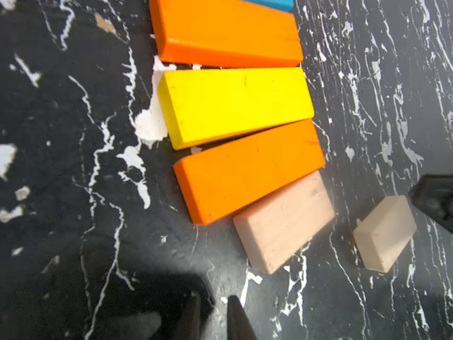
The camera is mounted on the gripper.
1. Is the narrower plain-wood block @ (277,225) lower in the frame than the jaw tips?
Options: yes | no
no
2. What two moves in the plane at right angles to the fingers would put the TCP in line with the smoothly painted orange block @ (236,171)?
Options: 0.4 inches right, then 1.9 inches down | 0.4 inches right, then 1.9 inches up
0.4 inches right, then 1.9 inches up
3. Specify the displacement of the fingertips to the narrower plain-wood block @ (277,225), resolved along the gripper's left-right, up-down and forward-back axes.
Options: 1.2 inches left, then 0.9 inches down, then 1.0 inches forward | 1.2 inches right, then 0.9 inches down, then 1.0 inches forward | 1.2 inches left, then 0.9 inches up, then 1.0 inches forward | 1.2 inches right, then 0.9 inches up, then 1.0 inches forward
1.2 inches right, then 0.9 inches up, then 1.0 inches forward
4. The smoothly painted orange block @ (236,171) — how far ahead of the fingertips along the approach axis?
1.1 inches
